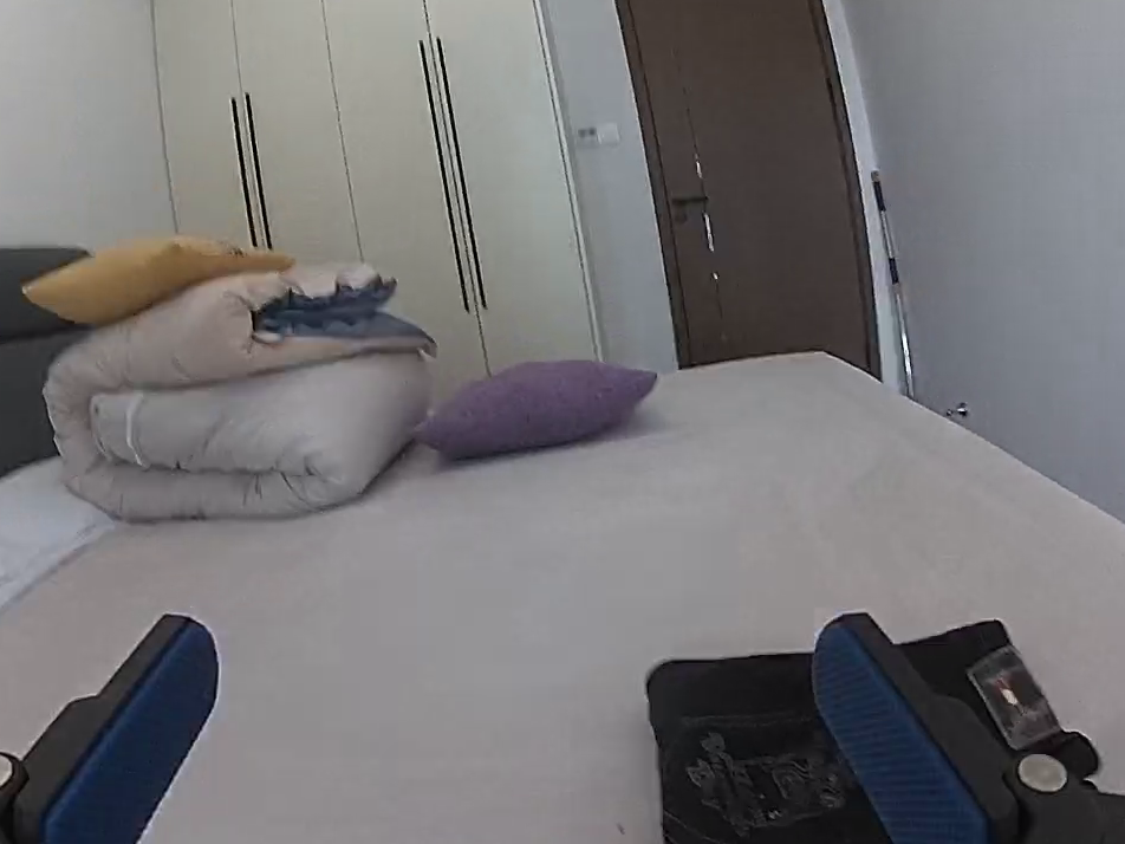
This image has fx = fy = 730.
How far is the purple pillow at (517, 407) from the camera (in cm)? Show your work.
Physical size ≈ 42.8 cm
Opposite edges: (425, 421), (653, 388)
Size in pixels = √((653 − 425)² + (421 − 388)²) = 230 px
Distance from the camera = focal length × physical size ÷ size in pixels = 730 × 42.8 ÷ 230 = 135.8 cm
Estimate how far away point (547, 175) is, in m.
2.769
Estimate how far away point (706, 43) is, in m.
3.191
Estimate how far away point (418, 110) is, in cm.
277.0
